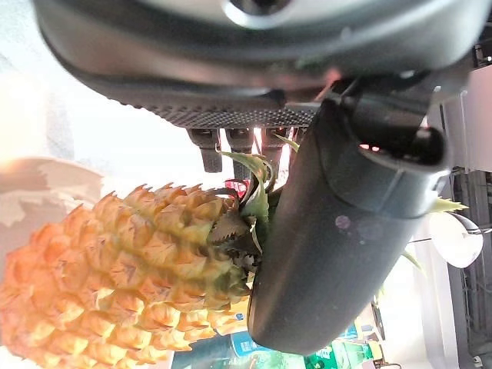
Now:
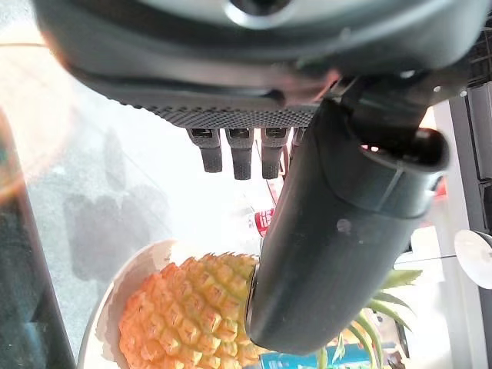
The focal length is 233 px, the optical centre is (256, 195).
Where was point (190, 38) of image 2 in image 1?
on the gripper
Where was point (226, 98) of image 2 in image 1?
on the gripper
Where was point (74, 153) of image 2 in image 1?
out of view
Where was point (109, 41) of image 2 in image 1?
on the gripper
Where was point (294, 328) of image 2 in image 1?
on the gripper
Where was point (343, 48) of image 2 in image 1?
on the gripper
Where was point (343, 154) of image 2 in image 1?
on the gripper
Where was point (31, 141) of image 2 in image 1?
out of view
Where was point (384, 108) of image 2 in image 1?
on the gripper
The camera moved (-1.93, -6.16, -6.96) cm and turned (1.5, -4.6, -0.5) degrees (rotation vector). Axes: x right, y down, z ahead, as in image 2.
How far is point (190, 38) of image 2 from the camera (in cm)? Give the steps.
In image 1: it moves with the camera, so can't triangulate
Depth by eye: about 4.4 cm
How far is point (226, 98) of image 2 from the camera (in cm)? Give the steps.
In image 1: it moves with the camera, so can't triangulate
Depth by eye: about 6.2 cm
